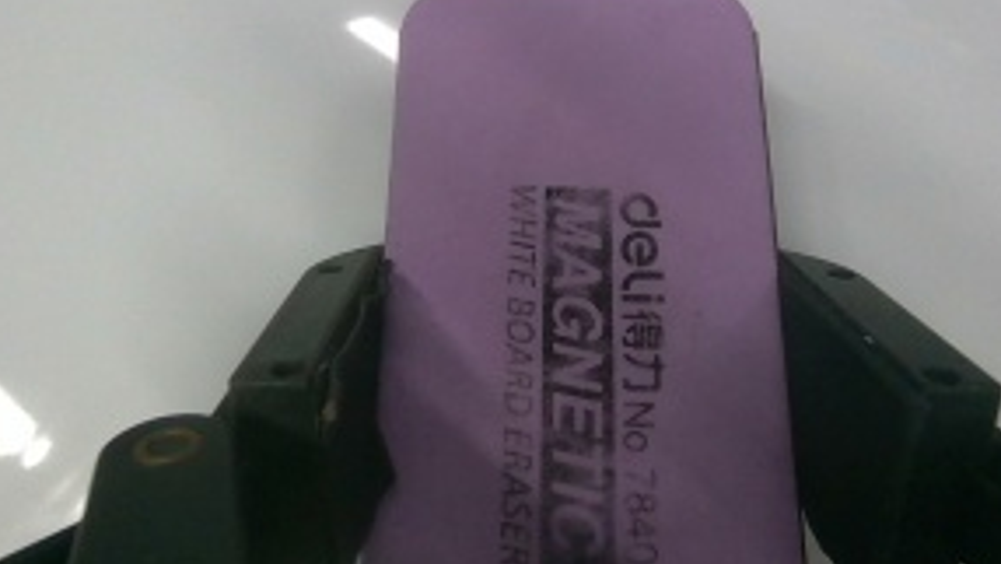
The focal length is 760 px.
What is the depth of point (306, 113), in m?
0.137
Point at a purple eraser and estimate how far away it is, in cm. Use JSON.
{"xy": [586, 562], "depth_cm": 7.7}
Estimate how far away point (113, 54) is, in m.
0.143
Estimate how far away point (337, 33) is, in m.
0.142
